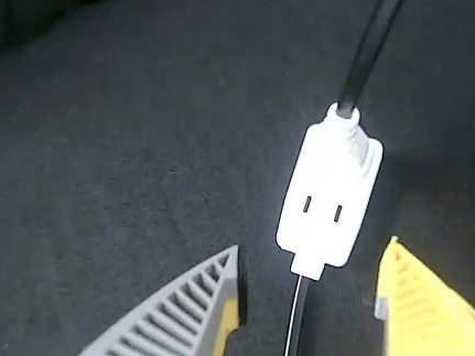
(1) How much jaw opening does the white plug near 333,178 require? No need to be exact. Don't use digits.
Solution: three centimetres
